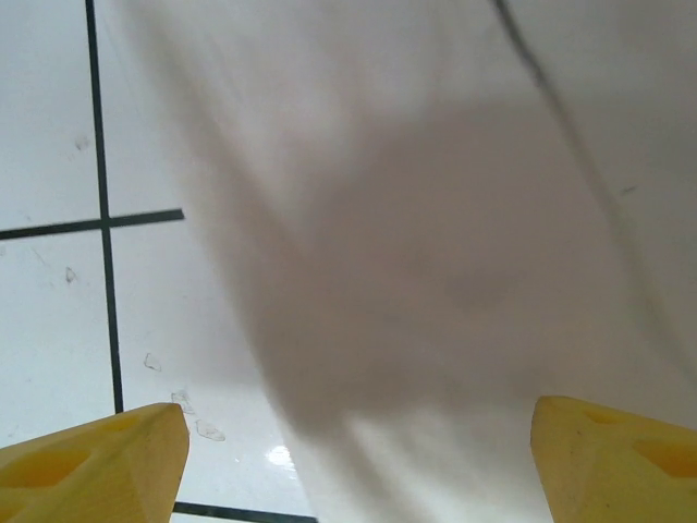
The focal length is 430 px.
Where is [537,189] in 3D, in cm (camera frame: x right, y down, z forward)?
(4.9, -2.0, 11.1)

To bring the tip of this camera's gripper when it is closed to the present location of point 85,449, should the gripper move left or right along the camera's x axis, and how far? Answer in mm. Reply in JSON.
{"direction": "left", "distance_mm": 46}

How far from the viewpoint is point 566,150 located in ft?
0.357

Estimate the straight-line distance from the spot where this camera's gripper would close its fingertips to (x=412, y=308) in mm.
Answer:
39

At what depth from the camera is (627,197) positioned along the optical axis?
10.5 cm

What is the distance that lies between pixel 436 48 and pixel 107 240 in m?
0.126

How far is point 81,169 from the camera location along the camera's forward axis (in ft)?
0.509

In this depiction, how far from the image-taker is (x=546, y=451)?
3.44 inches

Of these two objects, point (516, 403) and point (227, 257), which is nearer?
point (516, 403)

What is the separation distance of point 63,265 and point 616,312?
0.181 m

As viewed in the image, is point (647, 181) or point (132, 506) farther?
point (647, 181)

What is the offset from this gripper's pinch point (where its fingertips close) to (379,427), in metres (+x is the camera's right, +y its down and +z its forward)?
(0.007, 0.013, 0.032)

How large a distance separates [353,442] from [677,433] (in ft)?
0.268

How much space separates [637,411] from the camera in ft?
0.348

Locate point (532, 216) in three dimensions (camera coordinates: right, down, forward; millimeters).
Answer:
(48, -13, 112)

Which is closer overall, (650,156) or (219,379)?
(650,156)

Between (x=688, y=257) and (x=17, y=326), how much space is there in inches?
8.71

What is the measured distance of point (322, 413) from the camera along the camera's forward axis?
13.0 cm

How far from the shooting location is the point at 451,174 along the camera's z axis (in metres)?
0.117

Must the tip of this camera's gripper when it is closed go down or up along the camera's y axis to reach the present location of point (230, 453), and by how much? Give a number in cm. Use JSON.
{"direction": "down", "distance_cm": 2.7}

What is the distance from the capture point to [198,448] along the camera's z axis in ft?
0.472

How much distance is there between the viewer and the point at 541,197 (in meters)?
0.111

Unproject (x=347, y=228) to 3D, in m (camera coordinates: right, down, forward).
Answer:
(0.000, -0.011, 0.126)

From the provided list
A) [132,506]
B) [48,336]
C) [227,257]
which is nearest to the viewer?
[132,506]

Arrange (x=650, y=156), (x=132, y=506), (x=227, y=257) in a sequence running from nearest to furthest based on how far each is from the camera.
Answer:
1. (x=132, y=506)
2. (x=650, y=156)
3. (x=227, y=257)

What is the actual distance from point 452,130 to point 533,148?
2.1cm
